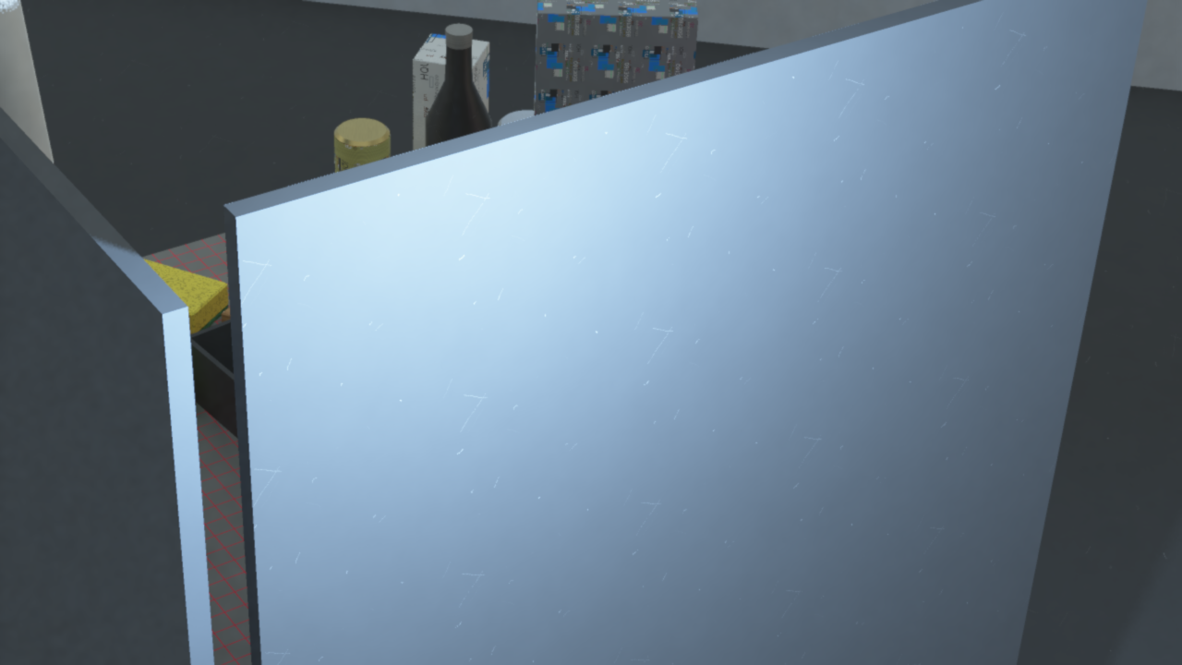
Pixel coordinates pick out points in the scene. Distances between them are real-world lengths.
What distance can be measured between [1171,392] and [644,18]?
1850 millimetres

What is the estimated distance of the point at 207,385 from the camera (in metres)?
2.333

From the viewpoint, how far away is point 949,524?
7.618 ft

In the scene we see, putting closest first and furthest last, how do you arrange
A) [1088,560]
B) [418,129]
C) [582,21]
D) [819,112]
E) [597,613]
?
[819,112], [597,613], [582,21], [418,129], [1088,560]

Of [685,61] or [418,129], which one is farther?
[418,129]

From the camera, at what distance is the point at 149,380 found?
1662 mm

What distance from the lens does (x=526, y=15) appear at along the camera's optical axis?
5.086m

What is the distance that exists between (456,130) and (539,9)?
6.52 inches

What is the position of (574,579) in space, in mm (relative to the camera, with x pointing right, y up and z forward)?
(-15, -225, 2010)

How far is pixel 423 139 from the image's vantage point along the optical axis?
2.680 metres

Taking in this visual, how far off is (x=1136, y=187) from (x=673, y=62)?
232.8 centimetres

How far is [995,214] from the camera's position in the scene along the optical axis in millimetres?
2106

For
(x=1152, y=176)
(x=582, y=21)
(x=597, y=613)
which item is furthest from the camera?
(x=1152, y=176)

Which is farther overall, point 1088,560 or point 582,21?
point 1088,560

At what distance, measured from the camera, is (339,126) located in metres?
2.637

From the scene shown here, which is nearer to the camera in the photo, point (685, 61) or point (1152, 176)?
point (685, 61)

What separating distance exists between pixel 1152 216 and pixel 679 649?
2607 millimetres

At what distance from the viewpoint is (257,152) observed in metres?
4.548

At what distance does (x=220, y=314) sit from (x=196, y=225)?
6.029 ft

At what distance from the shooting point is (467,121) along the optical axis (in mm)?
2496

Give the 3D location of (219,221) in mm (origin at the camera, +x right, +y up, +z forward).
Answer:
(-726, 217, 4318)

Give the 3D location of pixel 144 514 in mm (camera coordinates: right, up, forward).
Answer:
(-357, -146, 1770)

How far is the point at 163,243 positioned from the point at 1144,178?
2.012 m
